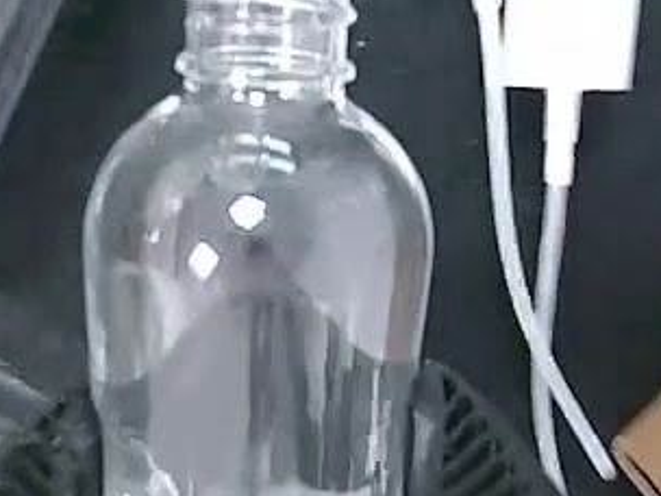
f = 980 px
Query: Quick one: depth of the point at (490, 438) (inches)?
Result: Close to 4.5 in.
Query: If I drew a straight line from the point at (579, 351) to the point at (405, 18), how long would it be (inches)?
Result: roughly 3.0 in
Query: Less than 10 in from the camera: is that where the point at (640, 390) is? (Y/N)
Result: Y
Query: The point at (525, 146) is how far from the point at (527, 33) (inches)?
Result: Straight line: 0.9 in.
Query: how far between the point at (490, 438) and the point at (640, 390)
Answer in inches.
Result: roughly 4.1 in
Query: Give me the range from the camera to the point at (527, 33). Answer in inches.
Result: It's roughly 7.2 in from the lens.
